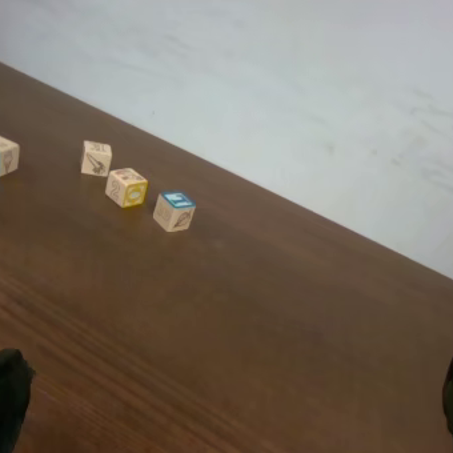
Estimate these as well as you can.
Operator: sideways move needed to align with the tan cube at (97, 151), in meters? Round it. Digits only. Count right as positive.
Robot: -0.16
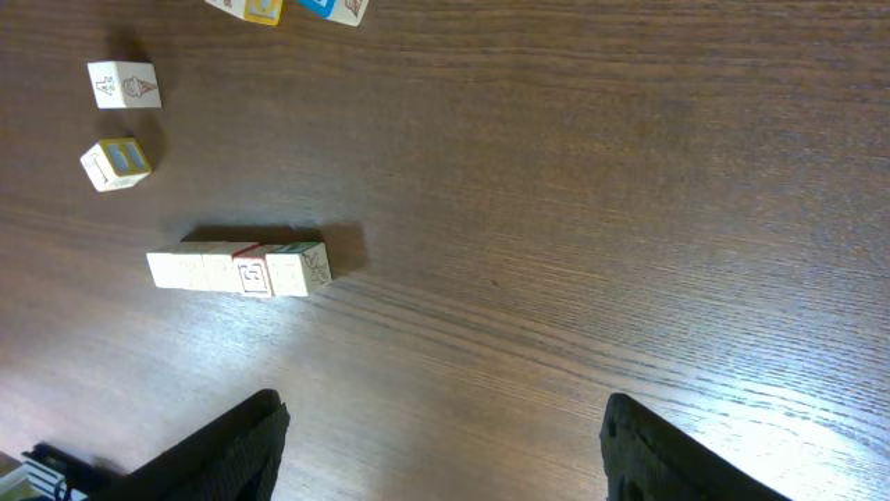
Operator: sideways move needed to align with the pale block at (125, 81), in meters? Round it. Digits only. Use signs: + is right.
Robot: -0.22
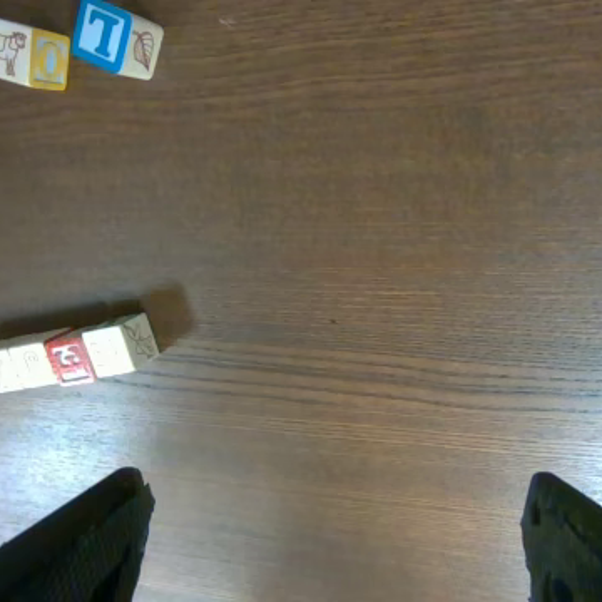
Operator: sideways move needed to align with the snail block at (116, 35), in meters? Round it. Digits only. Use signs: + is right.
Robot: -0.11
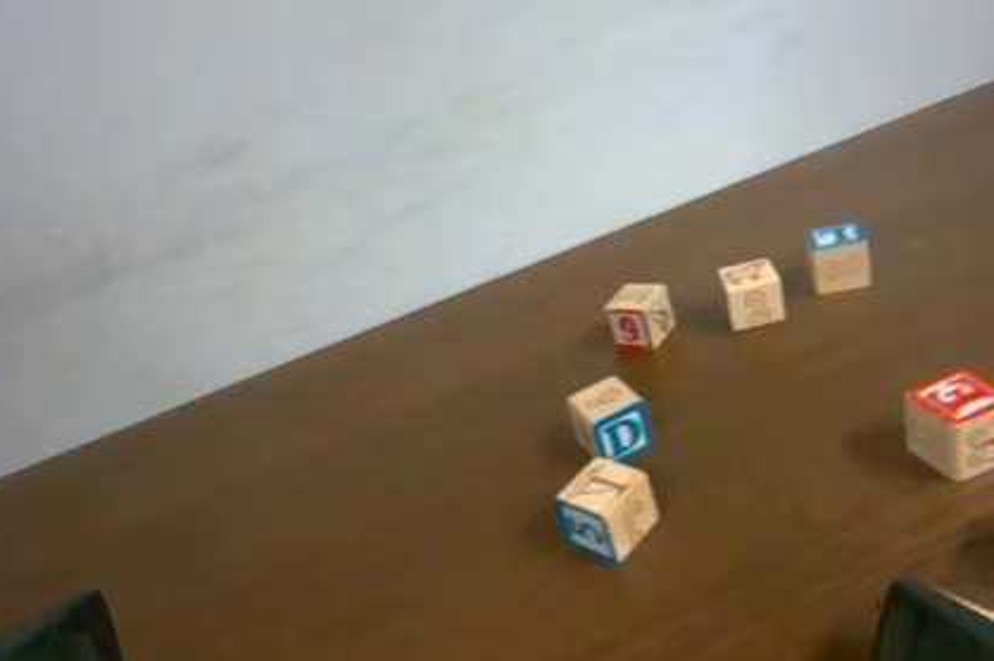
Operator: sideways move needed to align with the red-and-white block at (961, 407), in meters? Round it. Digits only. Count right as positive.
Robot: +0.19
